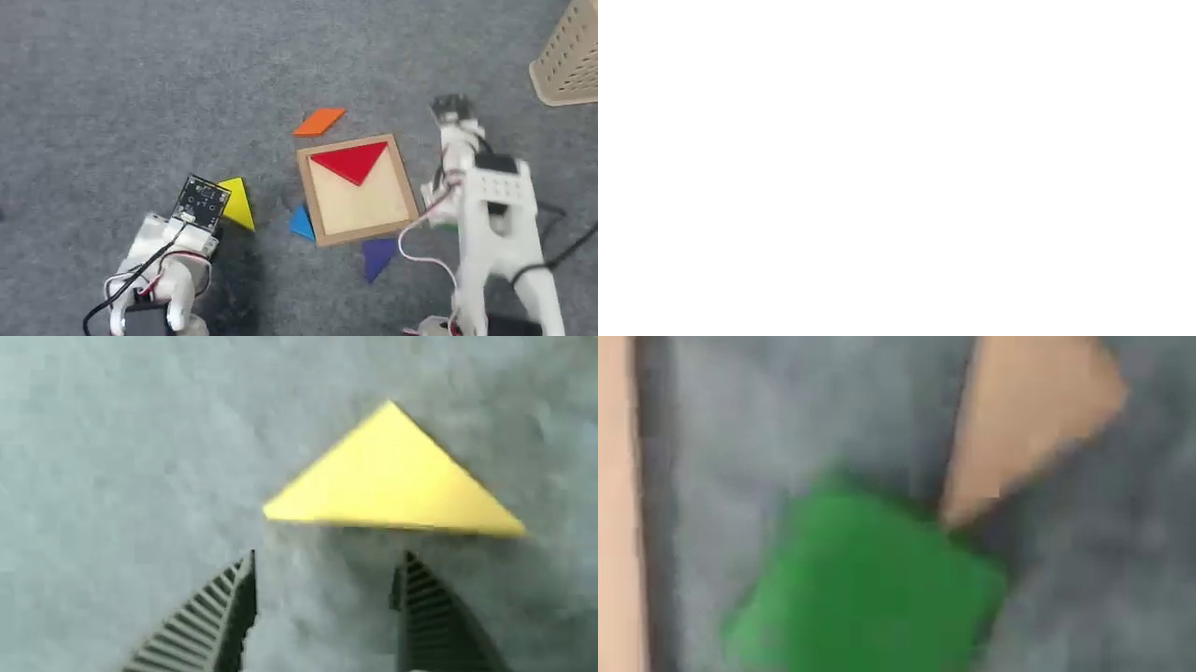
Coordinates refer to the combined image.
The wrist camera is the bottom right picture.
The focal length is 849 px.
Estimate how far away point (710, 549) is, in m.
0.144
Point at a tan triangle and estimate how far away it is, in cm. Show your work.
Pixel: (1031, 375)
Edge pixels: (969, 363), (1125, 396)
Size in the image = √((1125 - 969)² + (396 - 363)²) = 159 px
Actual size ≈ 2.6 cm
Depth = focal length · actual size / size in the image = 849 · 2.6 / 159 = 13.9 cm
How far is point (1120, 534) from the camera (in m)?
0.144
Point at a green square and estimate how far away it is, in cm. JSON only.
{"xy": [864, 605], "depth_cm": 13.7}
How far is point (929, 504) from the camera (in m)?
0.142
